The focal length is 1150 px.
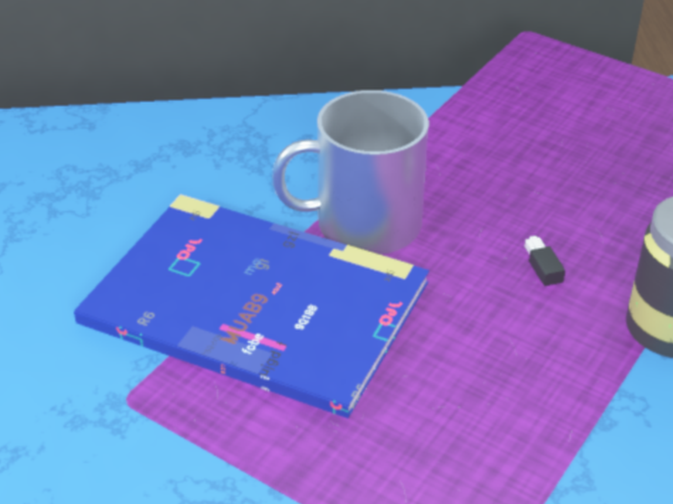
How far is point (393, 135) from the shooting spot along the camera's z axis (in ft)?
3.06

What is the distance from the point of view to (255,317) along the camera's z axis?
2.762 feet

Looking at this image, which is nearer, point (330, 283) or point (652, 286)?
point (652, 286)

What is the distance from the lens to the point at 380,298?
33.76 inches

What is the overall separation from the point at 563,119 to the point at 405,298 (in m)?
0.30

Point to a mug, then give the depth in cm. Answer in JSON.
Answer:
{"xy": [364, 183], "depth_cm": 86.6}

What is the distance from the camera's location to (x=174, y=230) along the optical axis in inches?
36.07

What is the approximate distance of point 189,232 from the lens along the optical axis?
0.91m

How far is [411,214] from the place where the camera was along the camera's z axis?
90.3 cm

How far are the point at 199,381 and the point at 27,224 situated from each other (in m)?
0.23

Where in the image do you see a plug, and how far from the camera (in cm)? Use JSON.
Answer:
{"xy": [544, 262], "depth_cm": 88.5}

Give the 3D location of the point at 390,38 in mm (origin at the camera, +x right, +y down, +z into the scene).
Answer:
(61, -242, 1299)

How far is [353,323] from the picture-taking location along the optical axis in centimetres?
83.7

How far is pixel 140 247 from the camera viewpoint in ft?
2.96

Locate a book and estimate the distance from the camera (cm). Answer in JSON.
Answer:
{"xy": [257, 303], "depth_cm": 85.3}

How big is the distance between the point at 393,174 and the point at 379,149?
8.7cm

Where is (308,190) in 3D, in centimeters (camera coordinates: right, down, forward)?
(-2.4, -5.2, 97.7)

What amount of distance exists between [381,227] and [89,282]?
228 millimetres
